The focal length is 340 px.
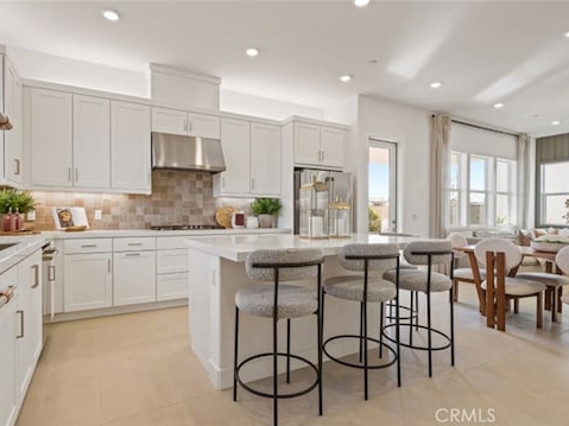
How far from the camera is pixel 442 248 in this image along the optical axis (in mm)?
2333

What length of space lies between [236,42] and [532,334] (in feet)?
13.6

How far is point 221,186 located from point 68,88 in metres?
2.04

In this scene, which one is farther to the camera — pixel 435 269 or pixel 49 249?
pixel 435 269

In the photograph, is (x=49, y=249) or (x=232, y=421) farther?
(x=49, y=249)

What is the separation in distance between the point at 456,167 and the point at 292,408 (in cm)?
630

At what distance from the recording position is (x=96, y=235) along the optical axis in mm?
3538

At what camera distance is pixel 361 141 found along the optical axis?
540 cm

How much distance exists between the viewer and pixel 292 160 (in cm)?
483

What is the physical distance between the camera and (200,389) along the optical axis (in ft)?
6.95

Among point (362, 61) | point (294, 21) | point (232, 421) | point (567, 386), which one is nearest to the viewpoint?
point (232, 421)

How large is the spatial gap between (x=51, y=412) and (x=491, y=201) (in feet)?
26.7

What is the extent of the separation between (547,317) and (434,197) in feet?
9.16

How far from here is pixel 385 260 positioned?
6.78ft

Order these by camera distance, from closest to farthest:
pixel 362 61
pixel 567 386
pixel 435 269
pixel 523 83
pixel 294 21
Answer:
pixel 567 386 → pixel 294 21 → pixel 362 61 → pixel 523 83 → pixel 435 269

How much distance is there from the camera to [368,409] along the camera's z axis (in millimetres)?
1929

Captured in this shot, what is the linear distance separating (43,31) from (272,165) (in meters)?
3.03

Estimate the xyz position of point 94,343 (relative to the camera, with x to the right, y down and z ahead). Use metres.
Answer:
(-1.65, 1.13, 2.86)

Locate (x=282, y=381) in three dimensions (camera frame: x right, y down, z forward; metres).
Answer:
(-0.02, 1.12, 2.24)

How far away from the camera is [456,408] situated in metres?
1.97

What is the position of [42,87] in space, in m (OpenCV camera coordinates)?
(-2.55, -1.32, 3.44)

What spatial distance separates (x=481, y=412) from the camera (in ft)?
6.37

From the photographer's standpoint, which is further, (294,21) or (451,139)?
(451,139)
